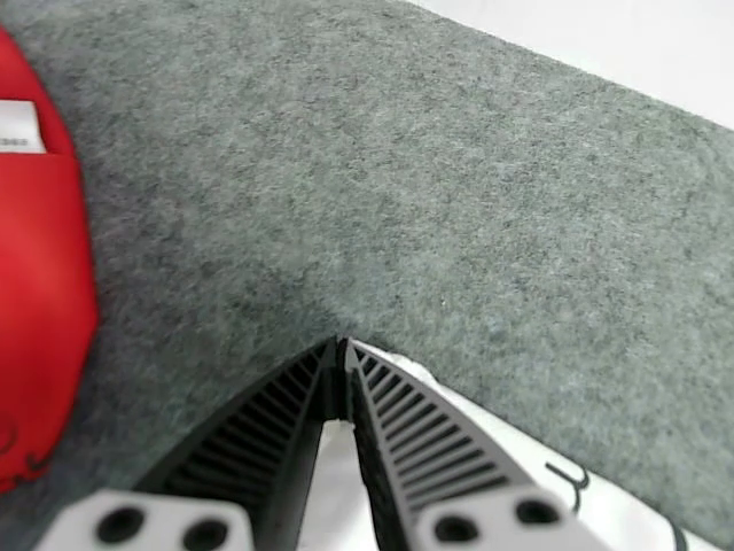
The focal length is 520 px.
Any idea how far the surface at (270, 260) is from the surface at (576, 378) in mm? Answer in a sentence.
They're about 118 millimeters apart.
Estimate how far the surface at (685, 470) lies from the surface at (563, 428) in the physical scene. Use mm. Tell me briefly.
Looks like 45 millimeters.
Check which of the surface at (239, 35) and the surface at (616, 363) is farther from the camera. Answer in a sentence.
The surface at (239, 35) is the more distant one.
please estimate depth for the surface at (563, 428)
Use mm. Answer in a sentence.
It's 181 millimeters away.
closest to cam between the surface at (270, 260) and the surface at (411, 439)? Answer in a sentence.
The surface at (411, 439) is nearer the lens.
